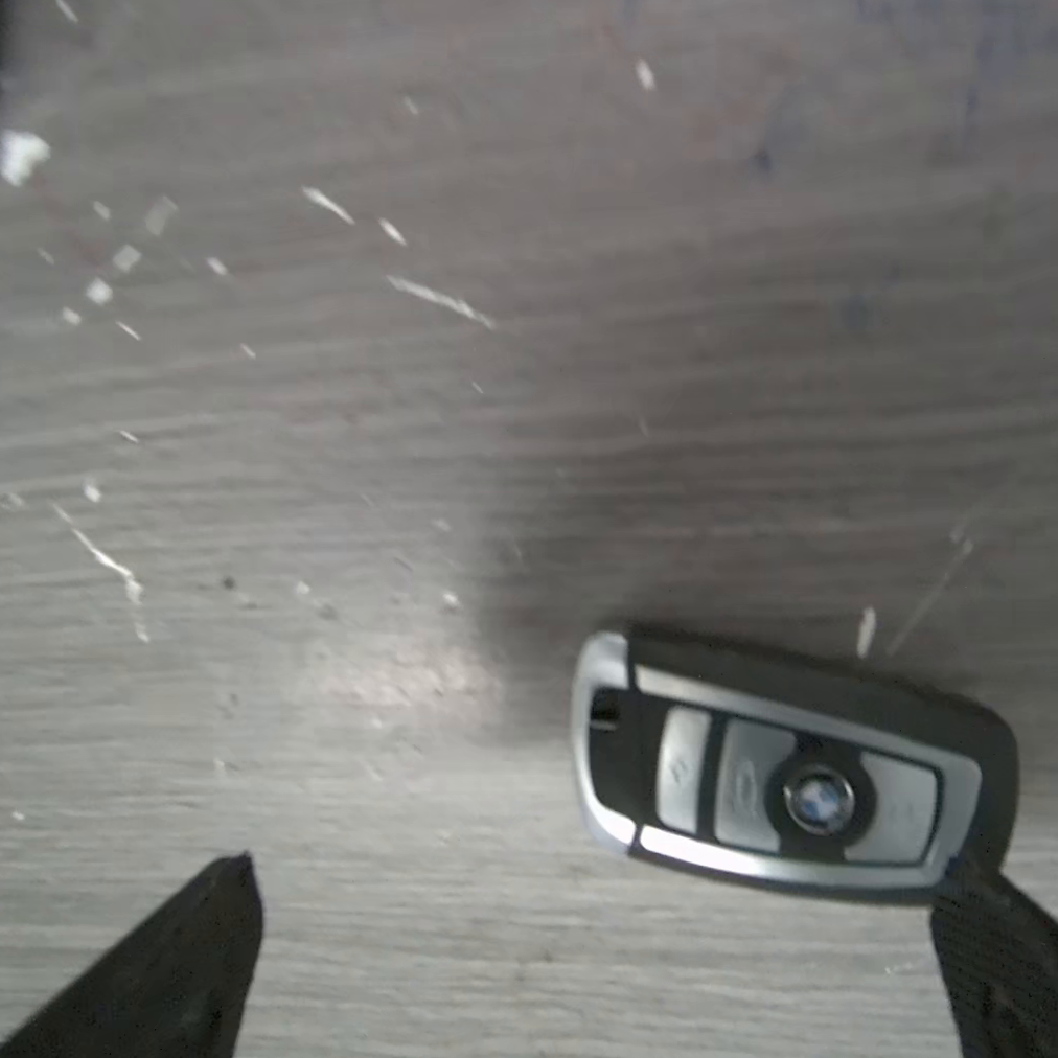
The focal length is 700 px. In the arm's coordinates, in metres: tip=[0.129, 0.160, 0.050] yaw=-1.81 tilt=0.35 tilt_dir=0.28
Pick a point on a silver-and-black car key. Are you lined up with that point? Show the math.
Silver-and-black car key: at (796, 791)
Where the gripper would land: (655, 768)
Offset right in the image ≈ 0.024 m
Offset up in the image ≈ -0.001 m
Image right, in the arm's axes = (cos(yaw), sin(yaw)) = (cos(-1.81), sin(-1.81)) = (-0.237, -0.972)
Image up, in the arm's axes = (-sin(yaw), cos(yaw)) = (0.972, -0.237)
Move = offset right × image right + offset up × image up = 0.024 × (-0.237, -0.972) + (-0.001) × (0.972, -0.237) = (-0.007, -0.023) m
New position = tip + move = (0.129, 0.160) + (-0.007, -0.023) = (0.122, 0.137) m
Distance to move = √((-0.007)² + (-0.023)²) = 0.024 m
Lined up (within 0.02 m)? 0.024 ≥ 0.02, so no
